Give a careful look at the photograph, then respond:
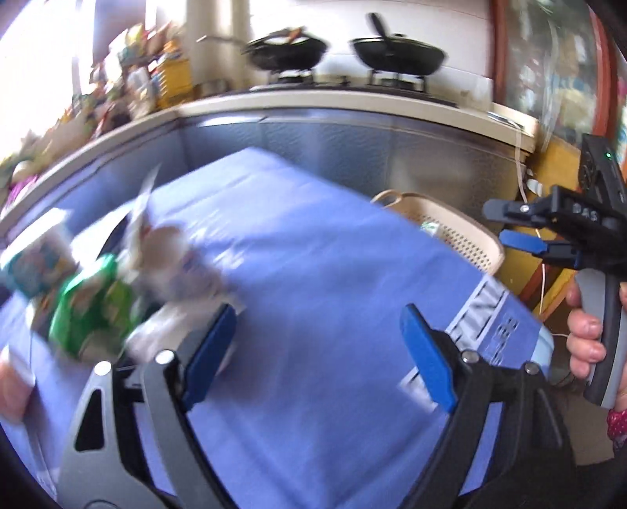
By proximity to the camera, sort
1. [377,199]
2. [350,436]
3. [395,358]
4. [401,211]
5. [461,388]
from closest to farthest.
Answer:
[461,388] → [350,436] → [395,358] → [377,199] → [401,211]

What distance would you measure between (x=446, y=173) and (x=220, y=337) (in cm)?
61.6

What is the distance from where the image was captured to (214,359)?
0.08 m

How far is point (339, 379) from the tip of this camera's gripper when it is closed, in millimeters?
69

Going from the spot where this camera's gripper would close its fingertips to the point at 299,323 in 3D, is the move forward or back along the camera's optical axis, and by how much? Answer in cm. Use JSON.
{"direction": "forward", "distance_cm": 6.0}

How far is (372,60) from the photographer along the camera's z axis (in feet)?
1.82

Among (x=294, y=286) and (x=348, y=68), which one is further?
(x=348, y=68)

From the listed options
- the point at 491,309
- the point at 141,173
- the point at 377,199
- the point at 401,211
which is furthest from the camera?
the point at 141,173

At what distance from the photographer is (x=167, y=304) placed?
0.510ft

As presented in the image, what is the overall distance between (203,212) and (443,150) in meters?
0.54

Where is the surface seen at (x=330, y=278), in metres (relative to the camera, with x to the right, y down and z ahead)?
(0.011, 0.028, 0.220)

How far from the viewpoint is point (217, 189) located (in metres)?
0.34

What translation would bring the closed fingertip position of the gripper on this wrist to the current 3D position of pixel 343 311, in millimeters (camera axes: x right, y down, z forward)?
(22, 18, 69)

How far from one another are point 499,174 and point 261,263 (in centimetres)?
59.8

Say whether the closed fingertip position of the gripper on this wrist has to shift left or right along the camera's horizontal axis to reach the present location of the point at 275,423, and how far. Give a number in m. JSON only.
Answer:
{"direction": "left", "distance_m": 0.029}

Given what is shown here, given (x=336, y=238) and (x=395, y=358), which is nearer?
(x=395, y=358)

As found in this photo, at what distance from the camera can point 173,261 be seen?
0.16m

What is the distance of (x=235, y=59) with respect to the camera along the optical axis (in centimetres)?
90.0

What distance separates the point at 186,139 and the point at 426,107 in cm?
81.5

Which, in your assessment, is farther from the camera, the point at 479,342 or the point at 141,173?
the point at 141,173

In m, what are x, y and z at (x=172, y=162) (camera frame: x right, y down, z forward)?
(-0.549, -0.323, 0.752)

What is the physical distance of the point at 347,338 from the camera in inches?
7.21

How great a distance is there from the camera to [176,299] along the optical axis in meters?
0.16

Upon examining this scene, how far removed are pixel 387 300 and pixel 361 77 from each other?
1.03 m

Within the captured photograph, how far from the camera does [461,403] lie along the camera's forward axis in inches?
1.94

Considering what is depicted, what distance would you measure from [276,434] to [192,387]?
0.10 m

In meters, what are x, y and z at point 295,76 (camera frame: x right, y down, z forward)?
(-0.082, -0.615, 0.705)
